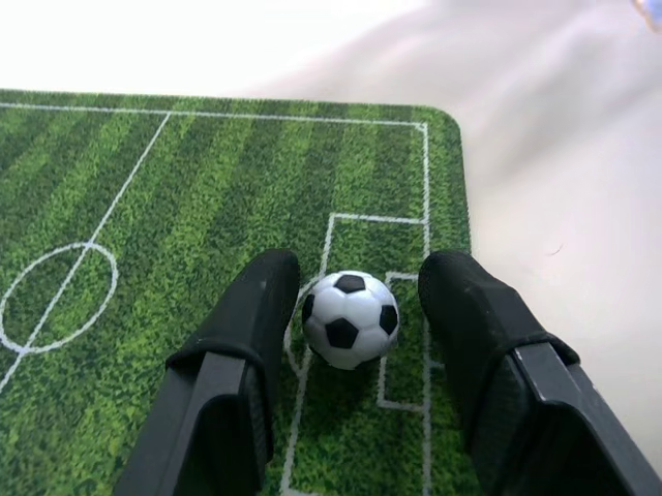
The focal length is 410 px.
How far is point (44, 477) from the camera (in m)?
0.087
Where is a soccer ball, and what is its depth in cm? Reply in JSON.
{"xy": [350, 315], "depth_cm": 9.4}
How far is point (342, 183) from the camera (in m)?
0.139
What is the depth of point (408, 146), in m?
0.150
